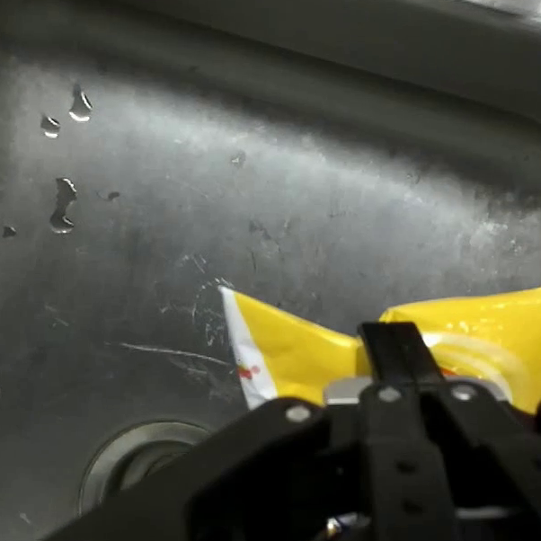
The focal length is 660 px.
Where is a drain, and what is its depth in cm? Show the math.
Pixel: (146, 447)
Endpoints: (81, 486), (186, 423)
Size in the image = sqrt((186 - 81)^2 + (486 - 423)^2) = 122 px
True size: about 7.4 cm
Distance from the camera = focal length * true size / size in the image = 660 * 7.4 / 122 = 40.0 cm
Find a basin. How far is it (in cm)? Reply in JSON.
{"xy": [54, 153], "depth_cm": 38.3}
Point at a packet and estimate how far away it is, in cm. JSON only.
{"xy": [493, 335], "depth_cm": 17.7}
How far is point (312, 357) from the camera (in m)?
0.176
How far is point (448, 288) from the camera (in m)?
0.366
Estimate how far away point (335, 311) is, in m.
0.373
